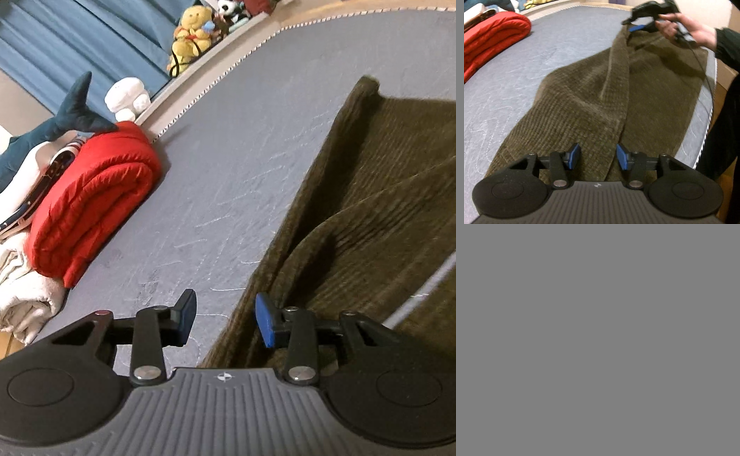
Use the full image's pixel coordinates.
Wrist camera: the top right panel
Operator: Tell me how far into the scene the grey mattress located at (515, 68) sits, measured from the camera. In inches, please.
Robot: 15.4 inches
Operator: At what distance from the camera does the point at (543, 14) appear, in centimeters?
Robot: 95.7 centimeters
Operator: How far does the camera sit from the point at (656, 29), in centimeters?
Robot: 31.6 centimeters
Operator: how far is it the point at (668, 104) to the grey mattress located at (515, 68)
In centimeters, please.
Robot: 50.5 centimeters
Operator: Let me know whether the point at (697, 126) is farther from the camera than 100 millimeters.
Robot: Yes
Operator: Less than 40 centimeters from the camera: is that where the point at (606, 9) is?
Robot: No
